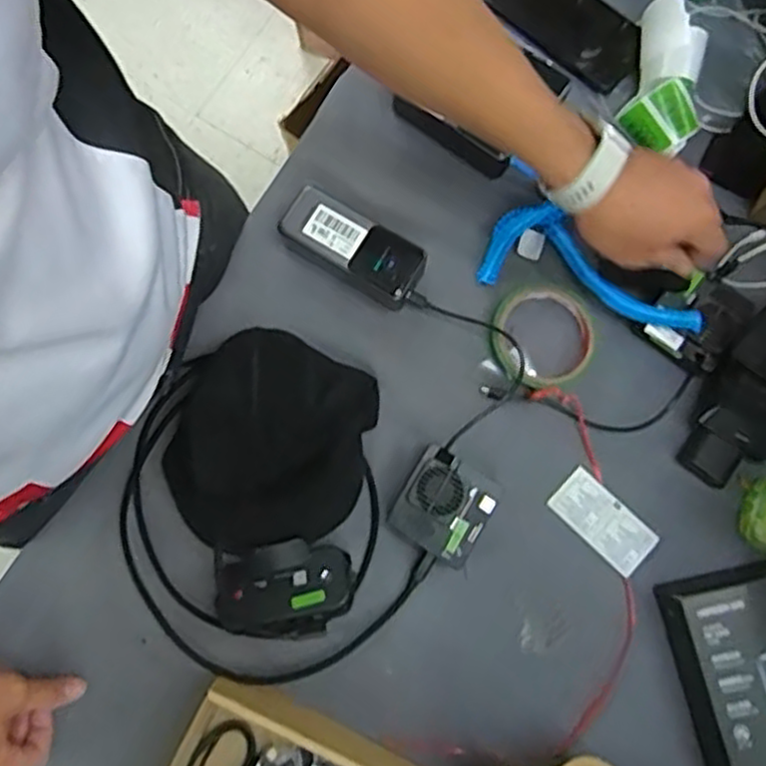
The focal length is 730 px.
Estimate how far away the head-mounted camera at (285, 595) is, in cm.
58.4
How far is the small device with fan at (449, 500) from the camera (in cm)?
59.6
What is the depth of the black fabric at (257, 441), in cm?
61.4
